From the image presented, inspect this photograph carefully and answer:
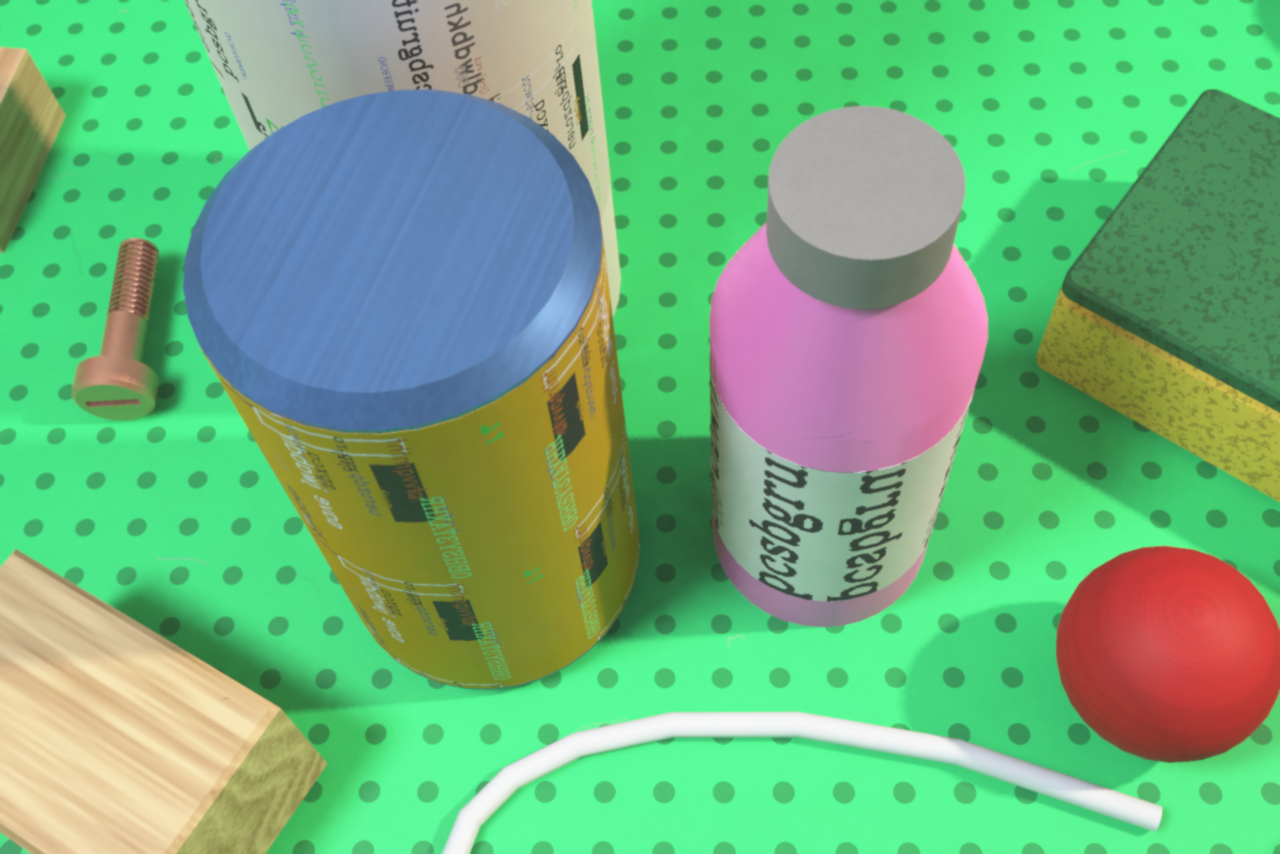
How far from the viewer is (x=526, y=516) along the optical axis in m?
0.24

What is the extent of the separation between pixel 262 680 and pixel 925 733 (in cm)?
14.4

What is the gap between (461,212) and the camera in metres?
0.22

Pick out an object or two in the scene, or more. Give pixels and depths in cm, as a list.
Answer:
- ball (1169, 654): 26.4 cm
- bottle (842, 368): 23.0 cm

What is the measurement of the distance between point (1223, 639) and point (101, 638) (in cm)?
21.4

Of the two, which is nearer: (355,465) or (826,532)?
(355,465)

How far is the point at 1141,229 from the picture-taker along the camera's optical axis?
31.7 centimetres

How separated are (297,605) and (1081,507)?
0.18m

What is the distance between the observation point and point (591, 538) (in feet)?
0.88

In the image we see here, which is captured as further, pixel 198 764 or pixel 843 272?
pixel 198 764

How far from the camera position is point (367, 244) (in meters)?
0.22

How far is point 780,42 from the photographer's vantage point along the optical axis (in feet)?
1.31

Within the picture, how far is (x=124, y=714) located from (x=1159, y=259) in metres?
0.23

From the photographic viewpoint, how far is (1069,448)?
33.1 centimetres

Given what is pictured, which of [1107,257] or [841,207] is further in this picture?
[1107,257]

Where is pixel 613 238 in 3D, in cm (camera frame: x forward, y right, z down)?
(34.0, -0.6, -4.5)

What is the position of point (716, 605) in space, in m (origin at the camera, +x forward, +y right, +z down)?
(0.316, 0.017, 0.040)

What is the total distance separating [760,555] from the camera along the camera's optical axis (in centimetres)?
29.1
